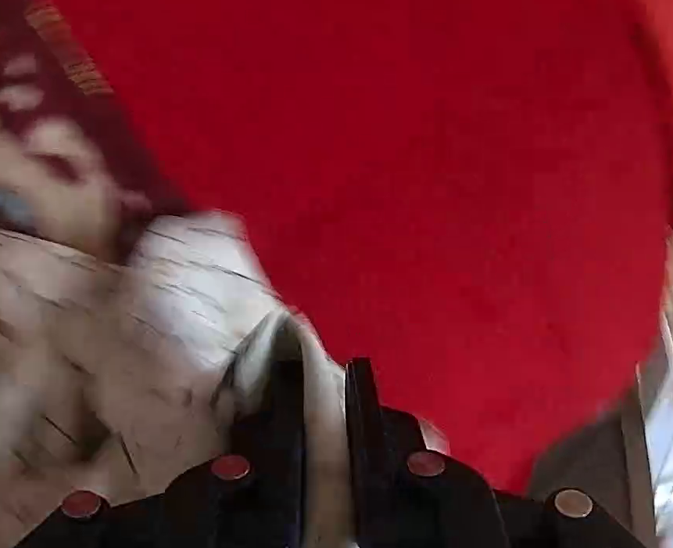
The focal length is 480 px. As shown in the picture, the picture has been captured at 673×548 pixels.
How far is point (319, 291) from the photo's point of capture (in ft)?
1.332

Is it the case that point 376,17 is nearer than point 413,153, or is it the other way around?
point 376,17

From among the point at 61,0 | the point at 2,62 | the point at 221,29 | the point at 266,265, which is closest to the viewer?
the point at 2,62

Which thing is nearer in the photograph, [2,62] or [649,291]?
[2,62]

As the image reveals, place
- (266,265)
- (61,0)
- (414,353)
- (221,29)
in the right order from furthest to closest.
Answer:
(414,353) → (266,265) → (221,29) → (61,0)

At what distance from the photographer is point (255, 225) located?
0.353m

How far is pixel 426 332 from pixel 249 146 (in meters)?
0.265

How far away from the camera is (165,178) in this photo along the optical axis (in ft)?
0.972

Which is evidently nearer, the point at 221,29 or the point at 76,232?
the point at 76,232

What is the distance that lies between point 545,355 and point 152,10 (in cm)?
59.5

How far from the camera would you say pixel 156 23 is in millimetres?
259

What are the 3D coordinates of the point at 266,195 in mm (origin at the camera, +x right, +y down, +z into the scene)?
(-51, -57, 347)

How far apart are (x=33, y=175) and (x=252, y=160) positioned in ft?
0.536

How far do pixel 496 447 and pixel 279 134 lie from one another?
22.31 inches

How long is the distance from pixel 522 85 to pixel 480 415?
1.358ft

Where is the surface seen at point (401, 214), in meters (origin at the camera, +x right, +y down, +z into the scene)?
(0.055, -0.050, 0.407)

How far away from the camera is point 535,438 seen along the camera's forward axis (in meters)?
0.712

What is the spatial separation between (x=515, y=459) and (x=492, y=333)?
1.063 feet

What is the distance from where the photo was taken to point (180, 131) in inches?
11.68

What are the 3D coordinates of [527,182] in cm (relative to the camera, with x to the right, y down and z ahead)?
(19.0, -8.9, 44.9)

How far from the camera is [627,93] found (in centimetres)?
44.1

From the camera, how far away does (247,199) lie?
1.117 ft

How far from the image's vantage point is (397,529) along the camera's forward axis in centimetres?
6.7
